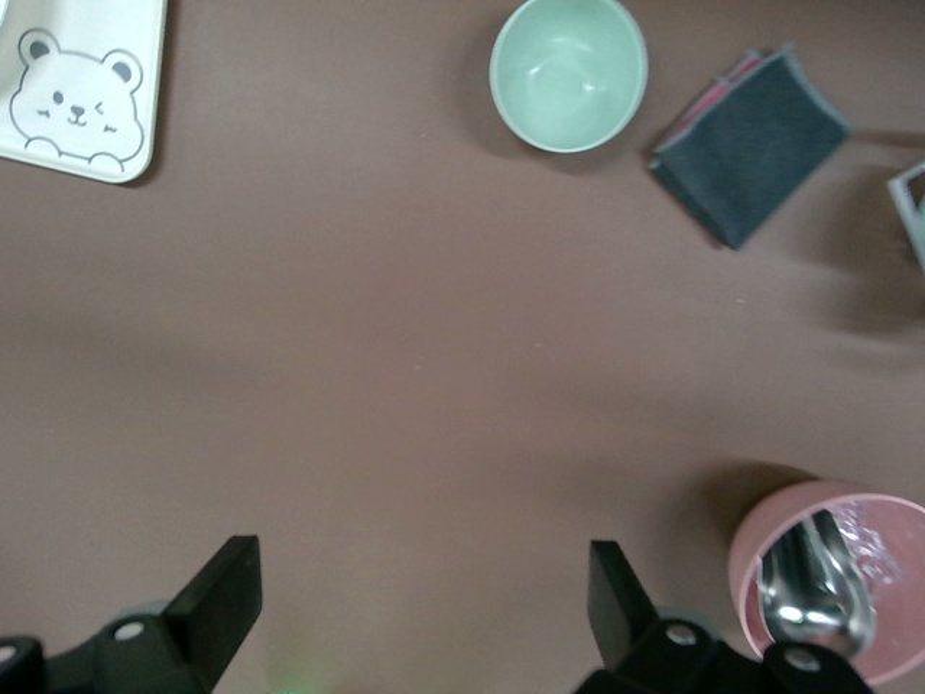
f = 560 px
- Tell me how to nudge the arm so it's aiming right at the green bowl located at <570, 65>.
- Right by 10.2 cm; up by 26.2 cm.
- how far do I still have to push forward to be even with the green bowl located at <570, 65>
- Approximately 33.7 cm.
